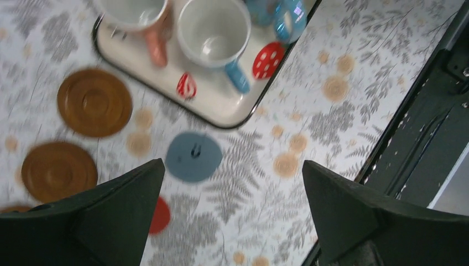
1. What distance is the dark brown coaster located at [93, 96] from the camera at?
362mm
2. Nearer to camera: the red coaster located at [161, 214], or the white-and-blue cup located at [214, 20]?
The white-and-blue cup
3. Give me the width of the dark brown coaster located at [93, 96], please.
111mm
4. Ignore everything else; how wide is the grey-blue coaster located at [194, 155]?
84mm
